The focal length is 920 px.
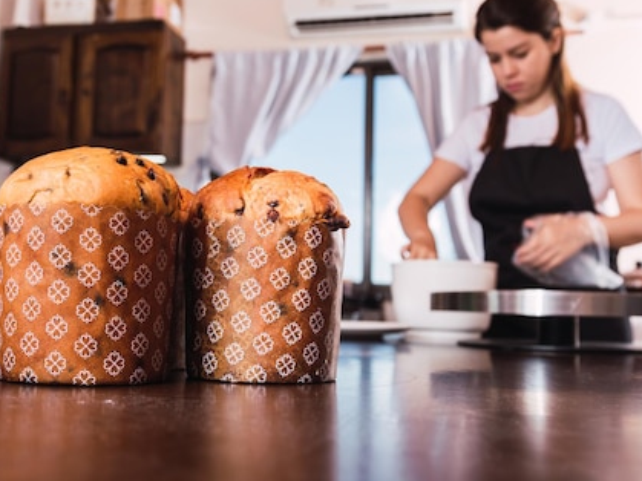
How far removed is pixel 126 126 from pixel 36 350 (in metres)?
3.61

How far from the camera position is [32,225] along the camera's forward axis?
556 millimetres

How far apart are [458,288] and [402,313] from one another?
0.13m

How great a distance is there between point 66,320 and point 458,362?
53cm

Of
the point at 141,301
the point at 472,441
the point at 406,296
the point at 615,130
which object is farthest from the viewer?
the point at 615,130

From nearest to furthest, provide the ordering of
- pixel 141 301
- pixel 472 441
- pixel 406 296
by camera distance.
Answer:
pixel 472 441, pixel 141 301, pixel 406 296

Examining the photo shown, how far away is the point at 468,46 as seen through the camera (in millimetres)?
4145

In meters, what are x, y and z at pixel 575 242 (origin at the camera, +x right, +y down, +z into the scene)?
(0.41, 0.00, 1.50)

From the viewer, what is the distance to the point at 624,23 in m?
4.06

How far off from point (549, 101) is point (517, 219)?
25 centimetres

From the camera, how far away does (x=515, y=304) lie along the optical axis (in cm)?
121

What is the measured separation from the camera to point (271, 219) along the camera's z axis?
2.00 feet

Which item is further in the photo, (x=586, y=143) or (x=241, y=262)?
(x=586, y=143)

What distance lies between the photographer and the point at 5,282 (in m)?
0.57

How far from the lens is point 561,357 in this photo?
45.7 inches

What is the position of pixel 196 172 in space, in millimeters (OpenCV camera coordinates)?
(-589, -324, 4336)

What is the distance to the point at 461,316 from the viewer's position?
150 cm

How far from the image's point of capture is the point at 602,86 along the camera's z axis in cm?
404

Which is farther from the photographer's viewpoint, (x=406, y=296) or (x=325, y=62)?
(x=325, y=62)

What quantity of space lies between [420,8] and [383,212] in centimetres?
94

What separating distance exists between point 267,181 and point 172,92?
367cm

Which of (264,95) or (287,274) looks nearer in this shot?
(287,274)

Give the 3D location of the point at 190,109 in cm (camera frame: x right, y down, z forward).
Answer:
(-63, -63, 441)
